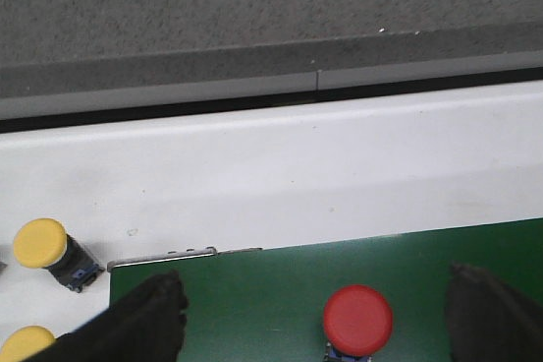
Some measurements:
Tell me the distance between the camera and the red button seen at [356, 313]. A rough figure will do. Tell me briefly.
Maybe 11 inches.
Determine whether the red button seen at [356, 313] is wider than 0.9 inches. Yes or no?
yes
Determine whether the yellow button seen at [40, 241] is narrower than 3.5 inches. Yes or no?
yes
How far into the scene is the yellow button seen at [40, 241], counting from the camera? A rough figure will do. Tell me briefly.
Close to 14 inches.
